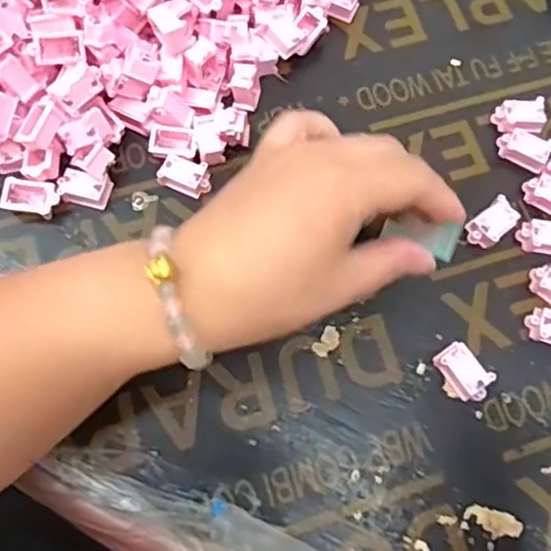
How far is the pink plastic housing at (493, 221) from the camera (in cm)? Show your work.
Opposite edges: (469, 243), (511, 206)
Actual size ≈ 3.3 cm
Apparent size = √((511 - 469)² + (243 - 206)²) = 56 px
Focal length ≈ 630 px
Distance from the camera = focal length · actual size / apparent size = 630 · 3.3 / 56 = 37.1 cm
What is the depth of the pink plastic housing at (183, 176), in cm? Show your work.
Opposite edges: (160, 167), (211, 188)
Actual size ≈ 3.2 cm
Apparent size = √((211 - 160)² + (188 - 167)²) = 55 px
Distance from the camera = focal length · actual size / apparent size = 630 · 3.2 / 55 = 36.7 cm
